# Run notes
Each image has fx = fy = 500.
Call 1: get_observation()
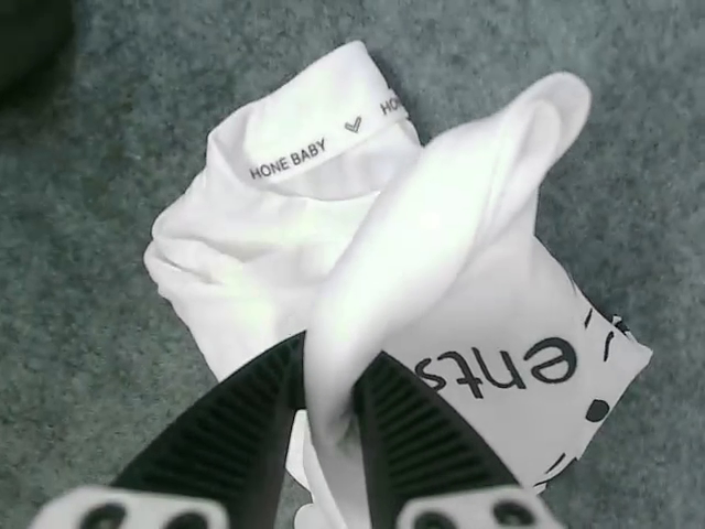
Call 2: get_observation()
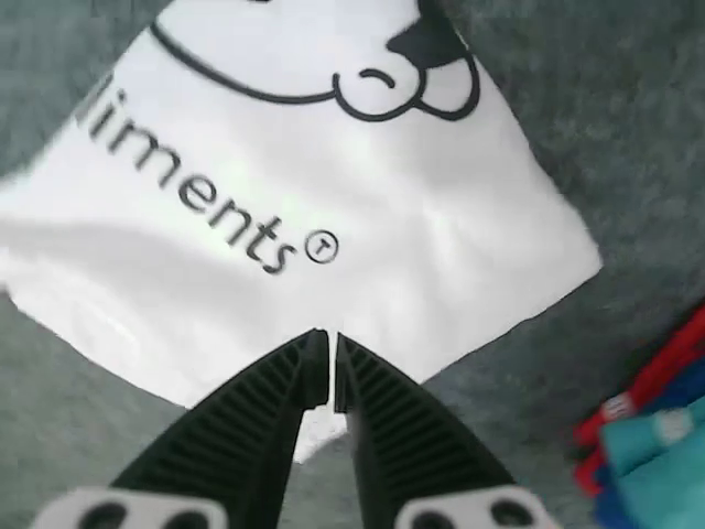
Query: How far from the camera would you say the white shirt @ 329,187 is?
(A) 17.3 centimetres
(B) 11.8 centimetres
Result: (A)
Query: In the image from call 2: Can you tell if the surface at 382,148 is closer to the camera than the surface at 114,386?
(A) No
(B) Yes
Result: (B)
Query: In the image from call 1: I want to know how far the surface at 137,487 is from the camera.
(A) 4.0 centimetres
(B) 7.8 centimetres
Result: (B)
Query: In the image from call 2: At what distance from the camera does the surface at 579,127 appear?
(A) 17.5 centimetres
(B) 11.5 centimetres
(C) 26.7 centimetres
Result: (A)
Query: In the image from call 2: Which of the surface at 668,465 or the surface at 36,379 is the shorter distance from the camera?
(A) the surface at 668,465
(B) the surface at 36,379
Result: (A)
